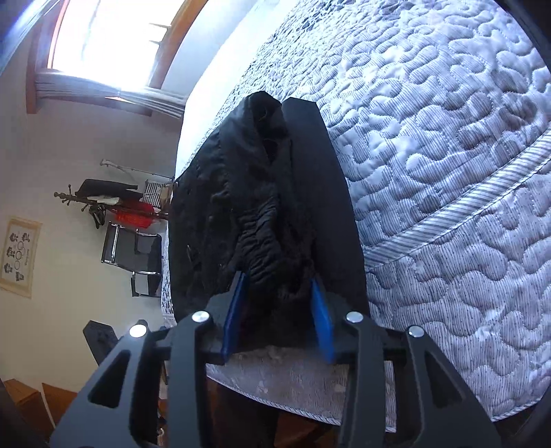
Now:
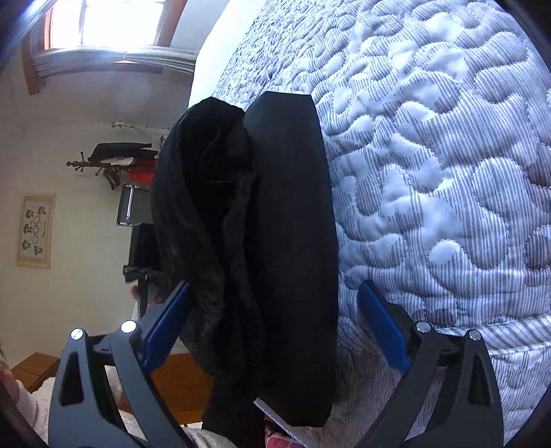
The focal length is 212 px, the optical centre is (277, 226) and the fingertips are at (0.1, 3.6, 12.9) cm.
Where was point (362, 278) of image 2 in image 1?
[367, 205]
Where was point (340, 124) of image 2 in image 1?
[336, 119]
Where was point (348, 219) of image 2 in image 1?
[350, 169]
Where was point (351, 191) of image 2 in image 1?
[349, 153]
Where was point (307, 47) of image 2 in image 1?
[307, 78]
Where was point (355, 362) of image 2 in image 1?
[379, 277]
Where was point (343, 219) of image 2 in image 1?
[347, 171]
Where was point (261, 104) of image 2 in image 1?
[287, 104]
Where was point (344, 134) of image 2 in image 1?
[340, 123]
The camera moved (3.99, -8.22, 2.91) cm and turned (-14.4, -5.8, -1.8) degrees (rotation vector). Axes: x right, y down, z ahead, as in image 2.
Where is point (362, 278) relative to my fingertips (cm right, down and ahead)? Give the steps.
Match in image 1: (367, 205)
Lens distortion: small
Without the rotation = (367, 205) rotated by (14.4, 5.8, 1.8) degrees = (402, 150)
Disparity in y = 150 − 278 = -128 px
Pixels from centre = 150 − 226 = -76 px
Depth = (focal length × move down − pixels from centre × move ahead) / disparity = (212 × (-8.22) − (-76) × 2.91) / (-128) = (-1742.64 − (-221.16)) / (-128) = -1521.48 / (-128) = 11.9 cm
Right of the camera ≈ 5.2 cm
Down from the camera ≈ 3.2 cm
Offset = (right, down, depth) − fingertips = (5.2, 3.2, 11.9) − (0.1, 3.6, 12.9) = (5.1, -0.4, -1.0) cm
If I closed now, would that point be between the fingertips? no
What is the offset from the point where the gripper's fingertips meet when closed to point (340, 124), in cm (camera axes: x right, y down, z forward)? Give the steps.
Match in image 1: (336, 119)
Lens distortion: too large to triangulate
Estimated depth ≈ 11.5 cm
Right of the camera ≈ 3.9 cm
Down from the camera ≈ -6.3 cm
Offset = (right, down, depth) − fingertips = (3.9, -6.3, 11.5) − (0.1, 3.6, 12.9) = (3.8, -9.9, -1.4) cm
If I closed now, would that point be between the fingertips? no
